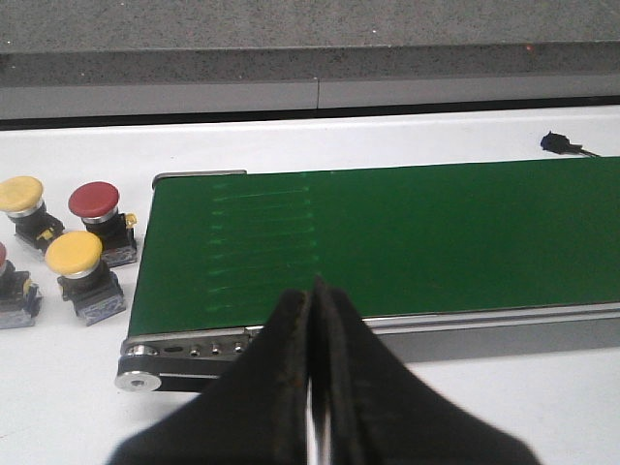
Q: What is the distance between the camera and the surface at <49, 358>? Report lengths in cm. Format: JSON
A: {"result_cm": 36.6}
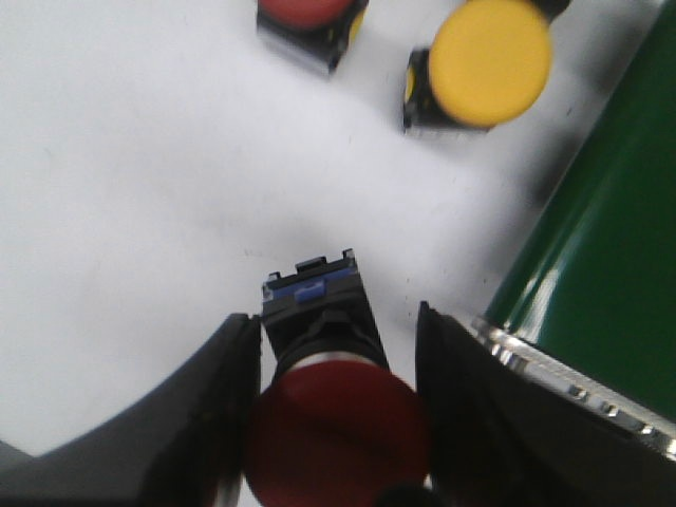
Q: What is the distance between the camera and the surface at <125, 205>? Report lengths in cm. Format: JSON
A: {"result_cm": 24.3}
